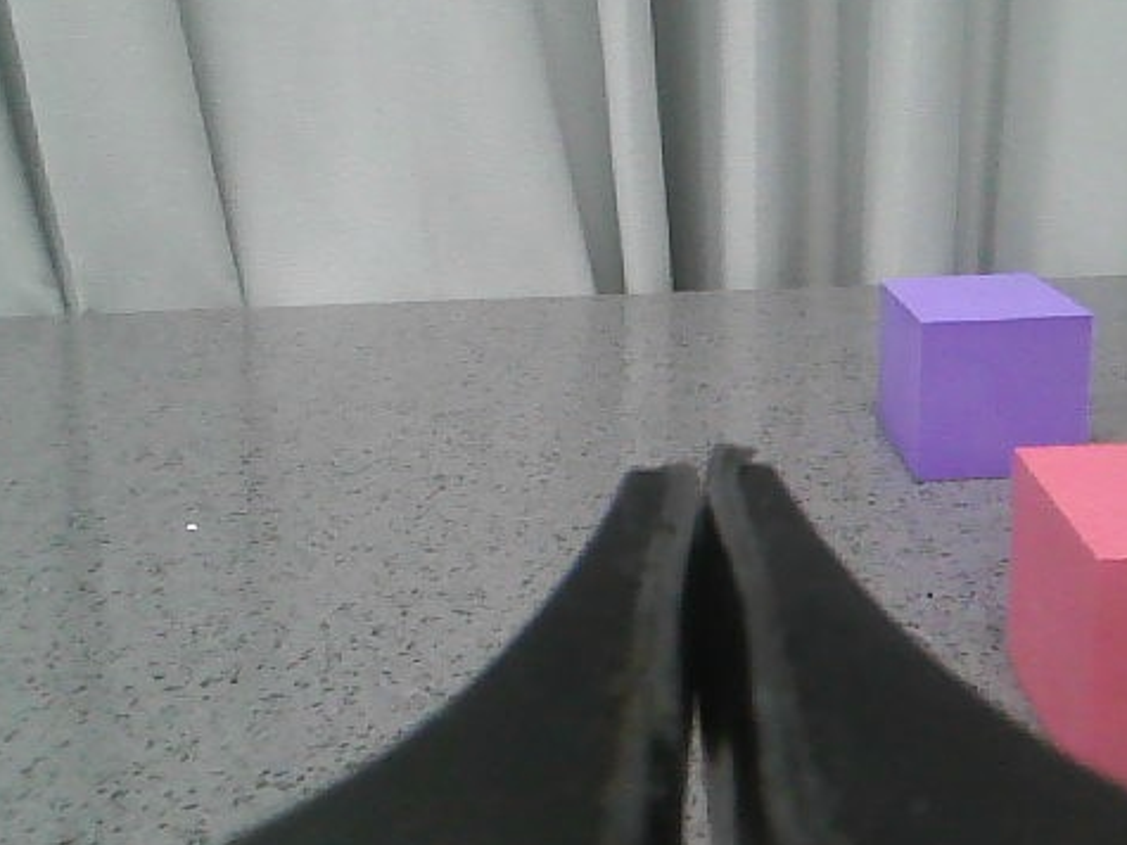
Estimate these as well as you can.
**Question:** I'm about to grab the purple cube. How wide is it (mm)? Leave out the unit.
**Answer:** 79

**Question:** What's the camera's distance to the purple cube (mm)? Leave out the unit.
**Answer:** 404

